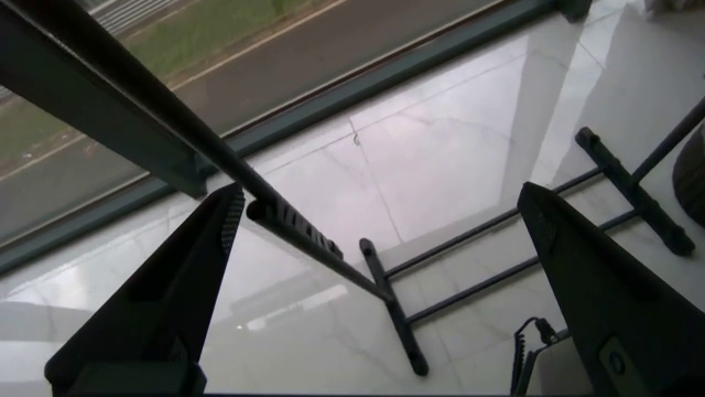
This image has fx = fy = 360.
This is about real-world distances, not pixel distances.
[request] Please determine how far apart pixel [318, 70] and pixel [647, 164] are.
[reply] 33.2 in.
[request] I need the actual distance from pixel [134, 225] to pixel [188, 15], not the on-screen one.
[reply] 28.4 in.
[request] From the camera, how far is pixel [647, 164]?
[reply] 30.0 in.
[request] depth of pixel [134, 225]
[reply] 46.5 in.
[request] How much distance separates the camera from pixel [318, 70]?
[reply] 41.2 in.
